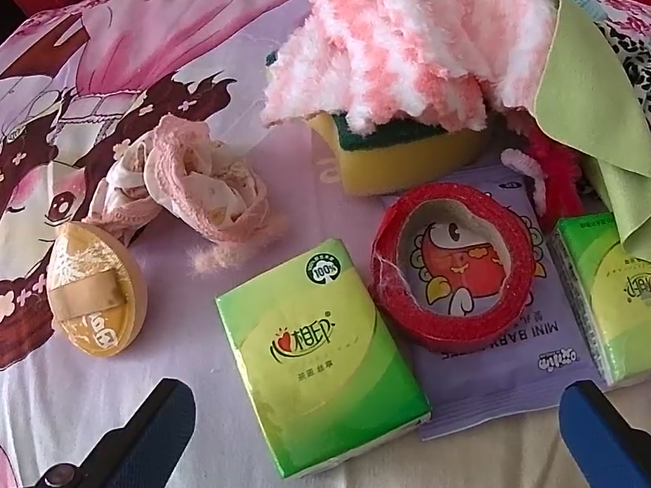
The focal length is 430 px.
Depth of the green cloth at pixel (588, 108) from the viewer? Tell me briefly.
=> Approximately 4.9 inches.
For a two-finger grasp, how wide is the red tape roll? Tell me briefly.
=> Maybe 2.1 inches.
